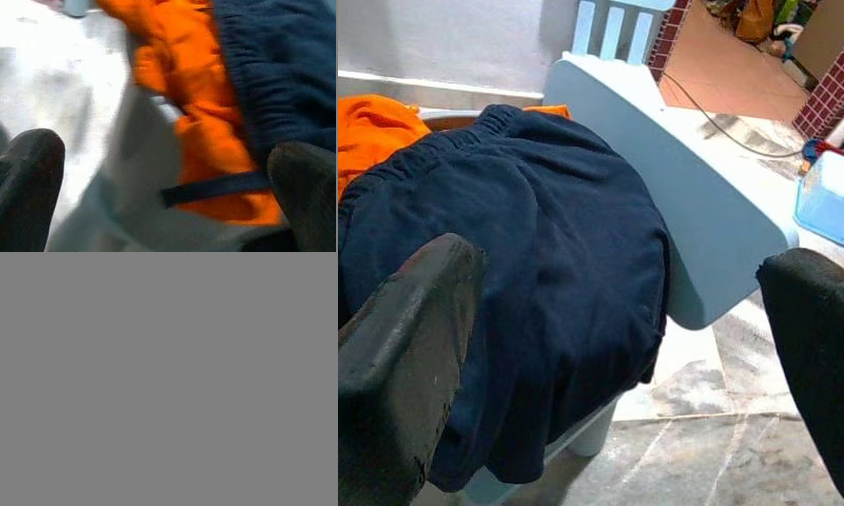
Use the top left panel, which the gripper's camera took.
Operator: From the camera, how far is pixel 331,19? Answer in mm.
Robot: 437 mm.
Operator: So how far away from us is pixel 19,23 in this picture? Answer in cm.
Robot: 101.5 cm.
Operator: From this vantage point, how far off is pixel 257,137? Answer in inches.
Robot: 9.1 in.
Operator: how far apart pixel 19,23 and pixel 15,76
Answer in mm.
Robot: 218 mm.
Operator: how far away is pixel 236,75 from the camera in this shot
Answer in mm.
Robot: 255 mm.
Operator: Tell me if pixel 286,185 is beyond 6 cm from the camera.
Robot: Yes.
